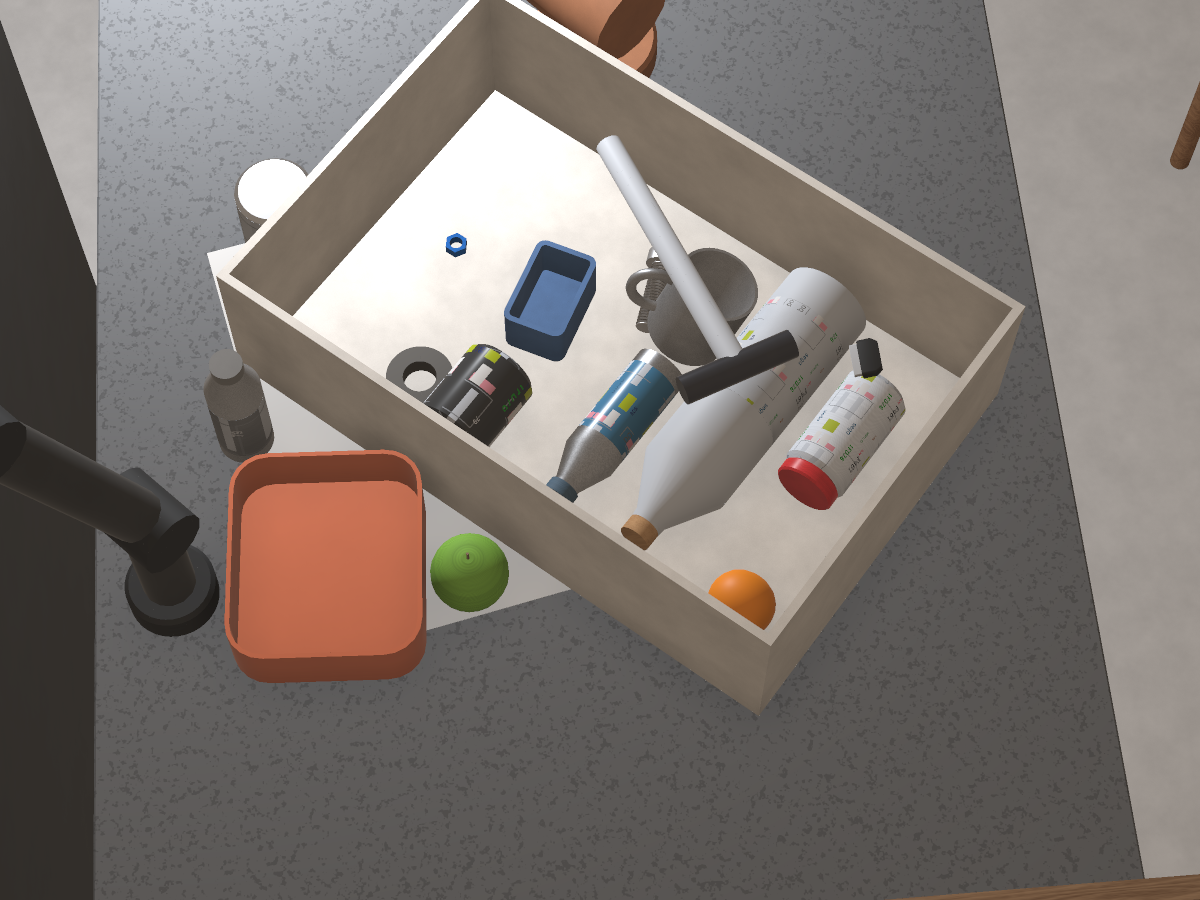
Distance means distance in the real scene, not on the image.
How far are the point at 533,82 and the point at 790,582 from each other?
1.852 feet

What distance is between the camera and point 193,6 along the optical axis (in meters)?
2.56

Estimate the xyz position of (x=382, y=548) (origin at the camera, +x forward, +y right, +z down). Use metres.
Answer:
(2.294, -0.200, 0.091)

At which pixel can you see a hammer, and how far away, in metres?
[693,291], 2.261 metres

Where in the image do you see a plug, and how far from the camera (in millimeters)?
[866, 358], 2298 millimeters

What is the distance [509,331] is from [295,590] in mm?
319

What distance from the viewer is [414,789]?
219.6cm

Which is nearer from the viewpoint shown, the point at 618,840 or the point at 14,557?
the point at 618,840

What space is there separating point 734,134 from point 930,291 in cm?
23.0

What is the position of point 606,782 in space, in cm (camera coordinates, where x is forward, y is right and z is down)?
(220.0, 0.6, 29.3)

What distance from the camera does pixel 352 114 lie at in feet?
8.22

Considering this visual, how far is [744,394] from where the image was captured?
2259 mm

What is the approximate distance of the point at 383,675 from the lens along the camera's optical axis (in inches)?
87.86

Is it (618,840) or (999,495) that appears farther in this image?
(999,495)

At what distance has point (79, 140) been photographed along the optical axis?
3.61 meters

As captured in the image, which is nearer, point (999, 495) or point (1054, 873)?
point (1054, 873)

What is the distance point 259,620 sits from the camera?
2.26 metres

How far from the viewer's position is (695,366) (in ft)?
7.80

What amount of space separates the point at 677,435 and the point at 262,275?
1.344ft
